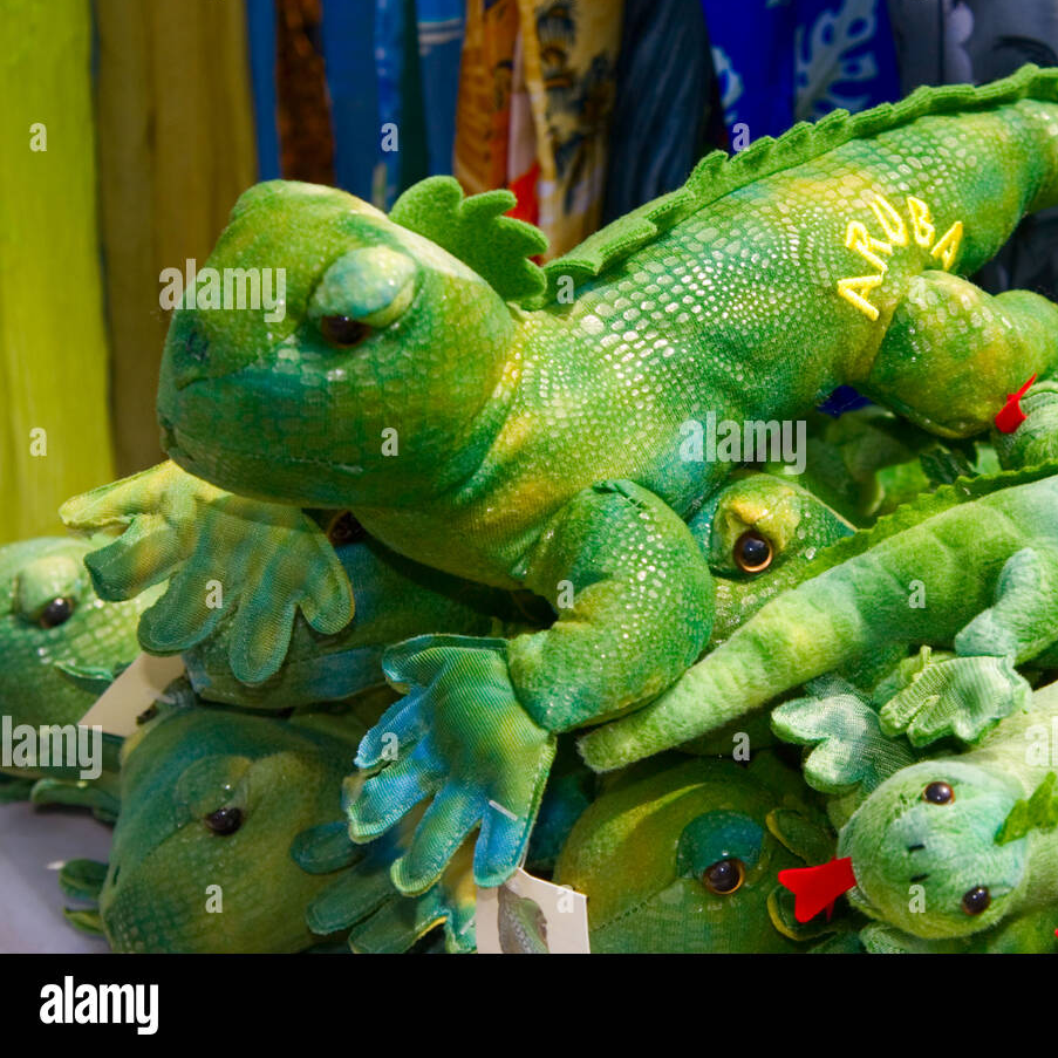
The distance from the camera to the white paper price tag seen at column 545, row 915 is 72.2 cm.
